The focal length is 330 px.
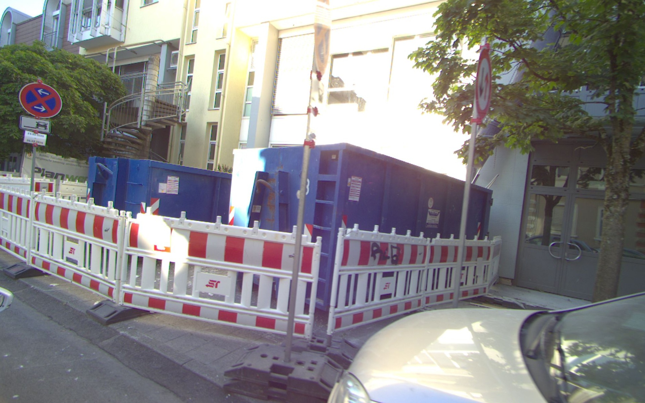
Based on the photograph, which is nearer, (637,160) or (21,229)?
(637,160)

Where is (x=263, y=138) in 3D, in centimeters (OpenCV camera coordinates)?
(-232, -270, 1281)

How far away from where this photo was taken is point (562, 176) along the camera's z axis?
11753mm

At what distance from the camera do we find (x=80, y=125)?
10.2 m

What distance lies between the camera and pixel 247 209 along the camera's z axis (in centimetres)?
511

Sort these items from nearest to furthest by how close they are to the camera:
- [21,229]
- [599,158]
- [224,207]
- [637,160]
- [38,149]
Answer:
[637,160]
[21,229]
[224,207]
[599,158]
[38,149]

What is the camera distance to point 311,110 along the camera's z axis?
2444 millimetres

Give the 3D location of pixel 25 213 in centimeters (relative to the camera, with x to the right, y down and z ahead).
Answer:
(-423, 4, 470)

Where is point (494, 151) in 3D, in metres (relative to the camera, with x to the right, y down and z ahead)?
(2.68, -0.89, 5.22)

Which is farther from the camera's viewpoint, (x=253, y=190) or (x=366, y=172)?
(x=253, y=190)

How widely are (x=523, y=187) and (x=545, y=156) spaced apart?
88 cm

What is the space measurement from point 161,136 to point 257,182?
13190 millimetres

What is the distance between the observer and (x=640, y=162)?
4.12 meters

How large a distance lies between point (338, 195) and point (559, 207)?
72.6ft

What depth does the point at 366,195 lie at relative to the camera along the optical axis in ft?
13.9

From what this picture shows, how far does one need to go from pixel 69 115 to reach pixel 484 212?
39.8 ft

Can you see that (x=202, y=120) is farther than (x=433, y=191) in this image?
Yes

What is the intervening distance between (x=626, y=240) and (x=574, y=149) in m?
4.57

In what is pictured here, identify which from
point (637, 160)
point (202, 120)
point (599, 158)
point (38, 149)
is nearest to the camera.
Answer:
point (637, 160)

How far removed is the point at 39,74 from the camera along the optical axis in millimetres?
9934

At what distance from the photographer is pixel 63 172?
11202 millimetres

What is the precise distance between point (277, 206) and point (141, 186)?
8.51 feet

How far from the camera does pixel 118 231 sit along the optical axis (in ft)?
11.8
